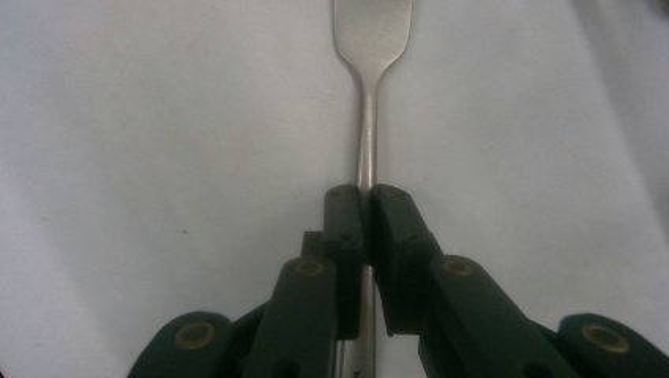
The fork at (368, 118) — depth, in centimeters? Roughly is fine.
The z-distance from the camera to the fork at (368, 118) is 11 cm.
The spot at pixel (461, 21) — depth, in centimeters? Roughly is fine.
The z-distance from the camera to the spot at pixel (461, 21) is 11 cm.
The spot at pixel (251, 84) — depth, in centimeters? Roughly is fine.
The z-distance from the camera to the spot at pixel (251, 84) is 11 cm.
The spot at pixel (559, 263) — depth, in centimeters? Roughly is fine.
The z-distance from the camera to the spot at pixel (559, 263) is 11 cm.
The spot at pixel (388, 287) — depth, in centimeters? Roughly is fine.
The z-distance from the camera to the spot at pixel (388, 287) is 7 cm.
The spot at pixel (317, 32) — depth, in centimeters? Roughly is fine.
The z-distance from the camera to the spot at pixel (317, 32) is 11 cm.
